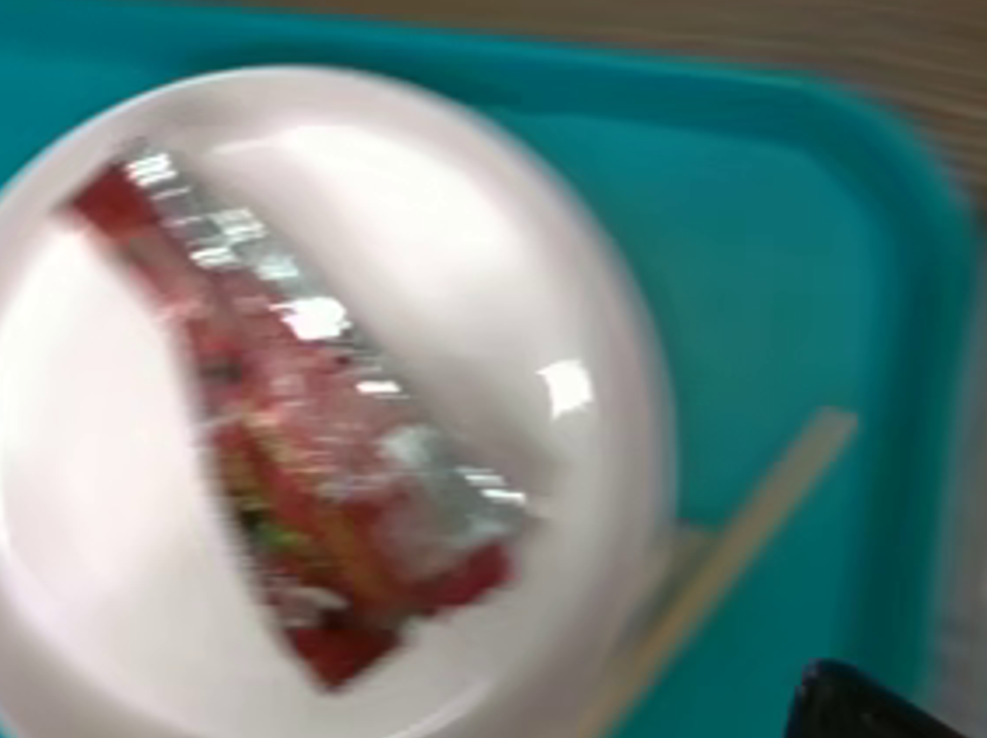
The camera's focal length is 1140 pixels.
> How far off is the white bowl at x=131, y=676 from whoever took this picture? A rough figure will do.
29 centimeters.
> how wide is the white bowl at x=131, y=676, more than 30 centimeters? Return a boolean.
False
